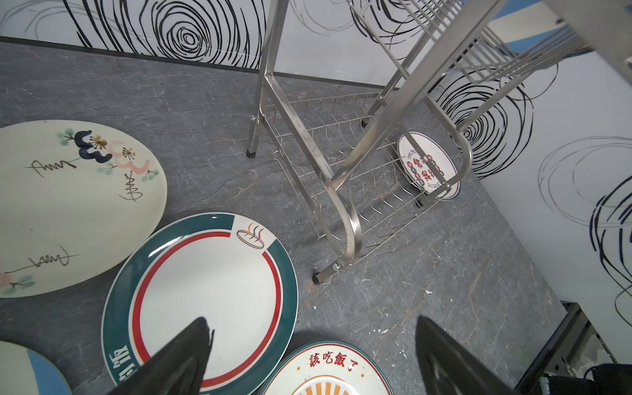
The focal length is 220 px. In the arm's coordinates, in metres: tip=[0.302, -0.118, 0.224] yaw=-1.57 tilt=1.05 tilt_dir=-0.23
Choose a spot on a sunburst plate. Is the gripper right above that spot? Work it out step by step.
Sunburst plate: at (328, 372)
Where the gripper would land: (245, 338)
Error right in the picture ≈ 0.109 m
Error up in the picture ≈ -0.036 m
Picture right, in the arm's axes = (cos(yaw), sin(yaw)) = (cos(-1.57), sin(-1.57)) = (0.001, -1.000)
Picture up, in the arm's axes = (-sin(yaw), cos(yaw)) = (1.000, 0.001)
Move = error right × picture right + error up × picture up = 0.109 × (0.001, -1.000) + (-0.036) × (1.000, 0.001) = (-0.036, -0.109) m
Goal = tip + move = (0.302, -0.118) + (-0.036, -0.109) = (0.266, -0.227) m
Length of the move = √((-0.036)² + (-0.109)²) = 0.115 m
Lined up (within 0.02 m)? 0.115 ≥ 0.02, so no
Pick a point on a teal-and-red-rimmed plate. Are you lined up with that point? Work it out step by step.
Teal-and-red-rimmed plate: at (212, 284)
Where the gripper would land: (245, 338)
Error right in the picture ≈ -0.049 m
Error up in the picture ≈ 0.055 m
Picture right, in the arm's axes = (cos(yaw), sin(yaw)) = (cos(-1.57), sin(-1.57)) = (0.001, -1.000)
Picture up, in the arm's axes = (-sin(yaw), cos(yaw)) = (1.000, 0.001)
Move = error right × picture right + error up × picture up = -0.049 × (0.001, -1.000) + 0.055 × (1.000, 0.001) = (0.055, 0.049) m
Goal = tip + move = (0.302, -0.118) + (0.055, 0.049) = (0.357, -0.069) m
Length of the move = √(0.055² + 0.049²) = 0.074 m
Lined up (within 0.02 m)? 0.074 ≥ 0.02, so no
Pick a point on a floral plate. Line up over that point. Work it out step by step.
Floral plate: at (68, 204)
Where the gripper would land: (245, 338)
Error right in the picture ≈ -0.218 m
Error up in the picture ≈ 0.125 m
Picture right, in the arm's axes = (cos(yaw), sin(yaw)) = (cos(-1.57), sin(-1.57)) = (0.001, -1.000)
Picture up, in the arm's axes = (-sin(yaw), cos(yaw)) = (1.000, 0.001)
Move = error right × picture right + error up × picture up = -0.218 × (0.001, -1.000) + 0.125 × (1.000, 0.001) = (0.125, 0.218) m
Goal = tip + move = (0.302, -0.118) + (0.125, 0.218) = (0.427, 0.100) m
Length of the move = √(0.125² + 0.218²) = 0.251 m
Lined up before the move (within 0.02 m)? 0.251 ≥ 0.02, so no
